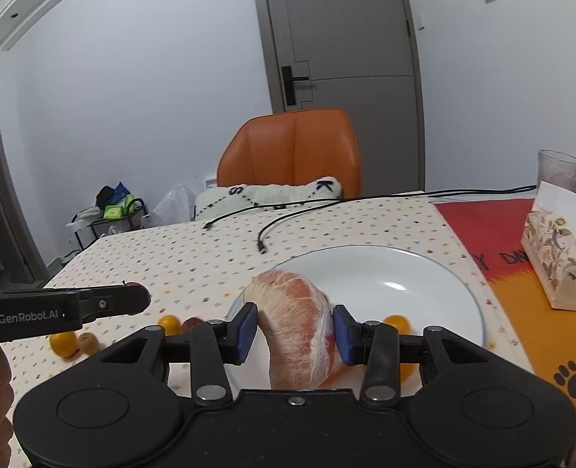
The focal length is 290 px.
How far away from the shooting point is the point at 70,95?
1.52 m

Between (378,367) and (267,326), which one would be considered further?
(267,326)

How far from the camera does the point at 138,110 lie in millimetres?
1600

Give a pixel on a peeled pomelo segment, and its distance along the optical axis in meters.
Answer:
(300,325), 0.119 meters

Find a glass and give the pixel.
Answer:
[559, 171]

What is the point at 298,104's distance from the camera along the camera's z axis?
155.1cm

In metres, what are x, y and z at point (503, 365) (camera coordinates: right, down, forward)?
(0.057, 0.034, 0.054)

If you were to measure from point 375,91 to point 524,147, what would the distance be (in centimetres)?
101.5

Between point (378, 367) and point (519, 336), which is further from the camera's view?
point (519, 336)

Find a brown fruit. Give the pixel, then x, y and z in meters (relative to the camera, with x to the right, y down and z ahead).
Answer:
(88,343), at (-0.221, 0.118, 0.245)

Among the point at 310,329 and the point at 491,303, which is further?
the point at 491,303

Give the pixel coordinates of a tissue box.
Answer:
(559,252)

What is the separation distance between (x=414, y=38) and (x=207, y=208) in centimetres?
150.8

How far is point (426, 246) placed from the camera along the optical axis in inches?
13.68

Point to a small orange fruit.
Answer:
[396, 322]

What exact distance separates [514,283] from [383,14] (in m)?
1.69

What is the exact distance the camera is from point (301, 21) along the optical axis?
131.7cm

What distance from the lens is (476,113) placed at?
3.028 ft

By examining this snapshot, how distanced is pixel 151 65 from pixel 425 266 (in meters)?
1.93

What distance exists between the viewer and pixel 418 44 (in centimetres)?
128.6

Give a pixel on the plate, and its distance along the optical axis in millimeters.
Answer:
(396,271), 271 millimeters

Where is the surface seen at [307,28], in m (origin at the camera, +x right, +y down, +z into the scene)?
(0.102, -1.172, 1.336)

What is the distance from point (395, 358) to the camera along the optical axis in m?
0.07
